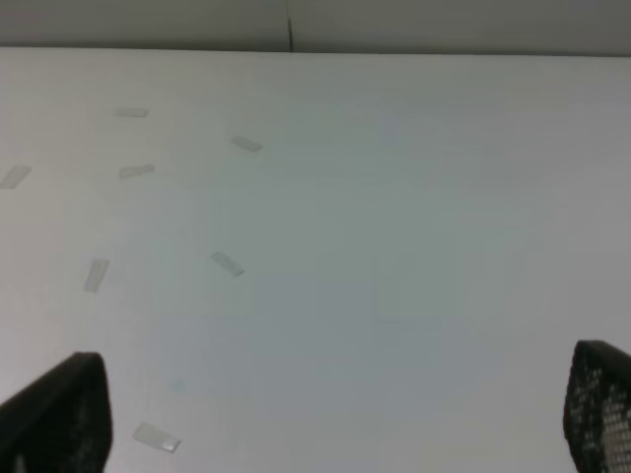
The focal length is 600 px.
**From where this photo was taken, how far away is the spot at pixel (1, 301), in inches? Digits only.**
17.9

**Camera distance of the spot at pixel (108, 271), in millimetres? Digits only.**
471

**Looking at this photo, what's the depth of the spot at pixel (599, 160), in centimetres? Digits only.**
54.7

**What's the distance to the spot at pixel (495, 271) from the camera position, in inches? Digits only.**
18.3

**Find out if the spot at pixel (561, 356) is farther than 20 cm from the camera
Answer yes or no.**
Yes.

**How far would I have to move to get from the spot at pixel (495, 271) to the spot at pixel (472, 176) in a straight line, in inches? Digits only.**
4.2

